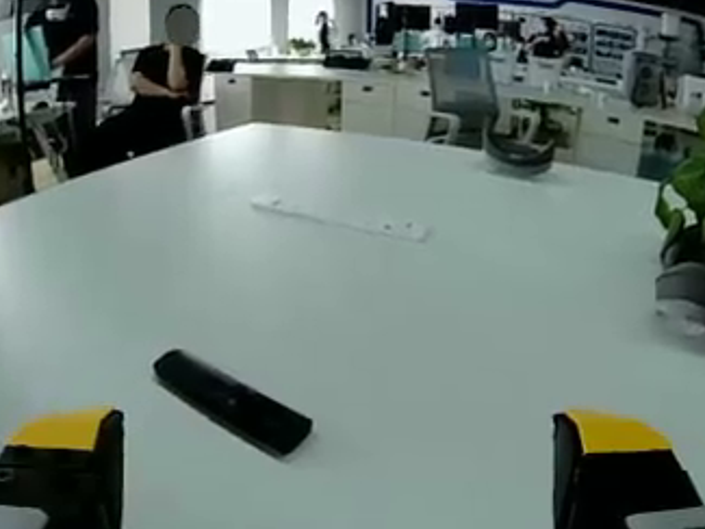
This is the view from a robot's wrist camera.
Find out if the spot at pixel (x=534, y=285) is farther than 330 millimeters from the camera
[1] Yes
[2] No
[1] Yes
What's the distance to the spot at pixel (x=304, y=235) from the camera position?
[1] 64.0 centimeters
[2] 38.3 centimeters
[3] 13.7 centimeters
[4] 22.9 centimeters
[1] 64.0 centimeters
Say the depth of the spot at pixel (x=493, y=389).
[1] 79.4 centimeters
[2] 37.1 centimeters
[2] 37.1 centimeters
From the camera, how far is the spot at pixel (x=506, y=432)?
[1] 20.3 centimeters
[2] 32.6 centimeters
[2] 32.6 centimeters
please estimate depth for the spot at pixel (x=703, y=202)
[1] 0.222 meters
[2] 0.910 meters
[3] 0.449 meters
[3] 0.449 meters
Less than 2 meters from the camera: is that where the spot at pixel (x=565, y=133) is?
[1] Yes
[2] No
[2] No
